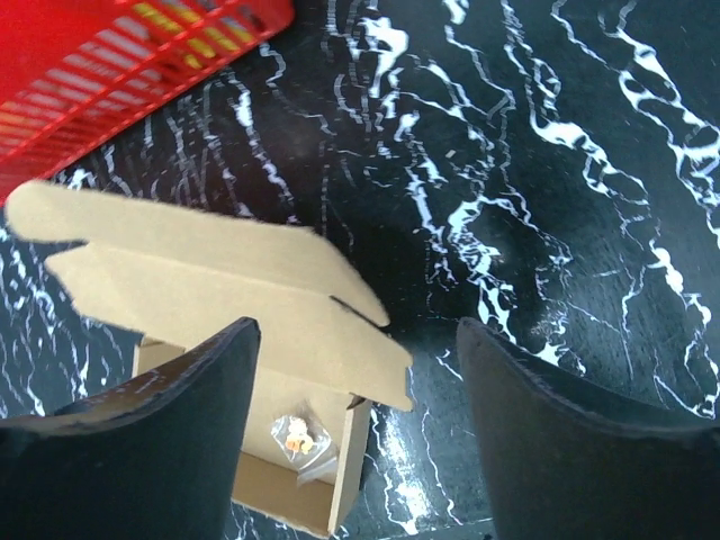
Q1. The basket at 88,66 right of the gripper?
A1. No

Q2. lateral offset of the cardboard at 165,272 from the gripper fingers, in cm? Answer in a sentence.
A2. Laterally, the cardboard at 165,272 lies away from the gripper tips by 11.9 centimetres left.

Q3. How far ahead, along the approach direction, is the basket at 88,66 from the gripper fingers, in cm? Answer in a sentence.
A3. Depth-wise, along the approach, the basket at 88,66 lies in front of the fingers by 20.8 centimetres.

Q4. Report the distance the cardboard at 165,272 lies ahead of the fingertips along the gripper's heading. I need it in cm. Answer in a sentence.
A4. Along where the gripper points, the separation between its tips and the cardboard at 165,272 is 9.3 centimetres.

